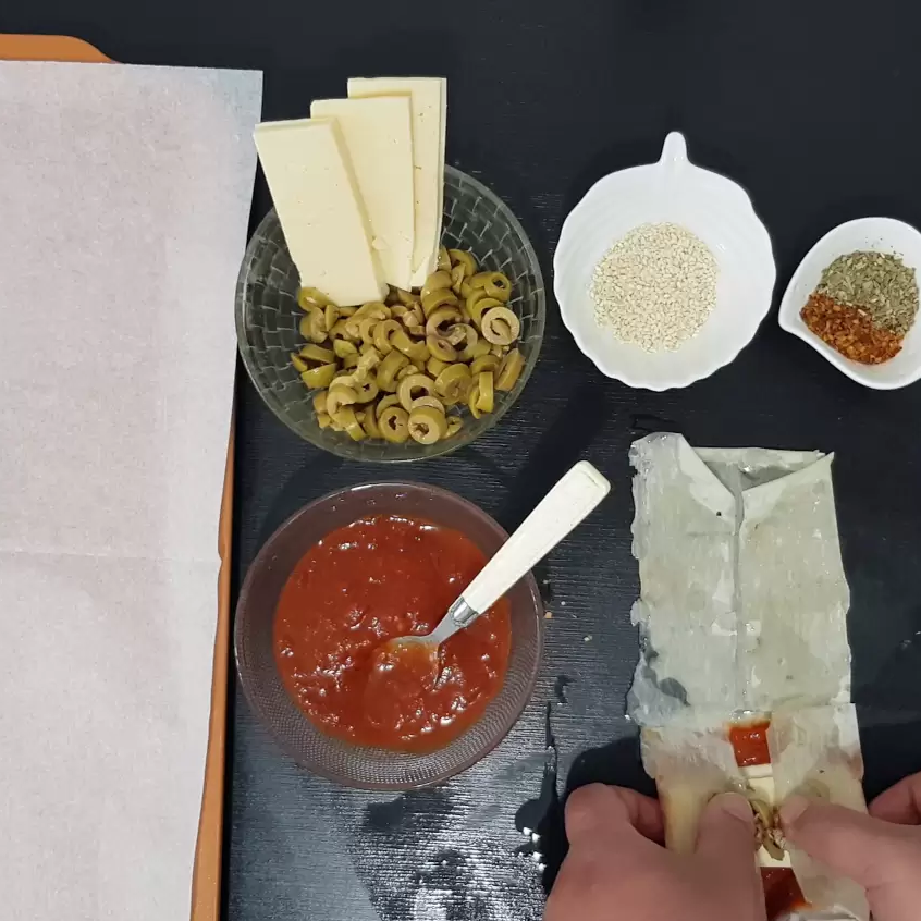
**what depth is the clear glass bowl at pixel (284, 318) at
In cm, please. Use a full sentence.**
The estimated depth of the clear glass bowl at pixel (284, 318) from the camera is 50.1 cm.

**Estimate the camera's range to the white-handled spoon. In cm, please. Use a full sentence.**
The camera is separated from the white-handled spoon by 46.0 cm.

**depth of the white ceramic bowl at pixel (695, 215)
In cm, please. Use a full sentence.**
The white ceramic bowl at pixel (695, 215) has a depth from the camera of 50.4 cm.

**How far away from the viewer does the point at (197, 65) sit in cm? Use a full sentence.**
Looking through the camera, the point at (197, 65) is about 52.0 cm away.

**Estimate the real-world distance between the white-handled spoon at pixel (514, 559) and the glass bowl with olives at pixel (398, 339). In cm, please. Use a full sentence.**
The 3D distance between the white-handled spoon at pixel (514, 559) and the glass bowl with olives at pixel (398, 339) comes to 10.0 cm.

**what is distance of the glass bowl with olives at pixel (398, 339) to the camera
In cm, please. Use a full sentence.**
The glass bowl with olives at pixel (398, 339) has a depth from the camera of 47.7 cm.

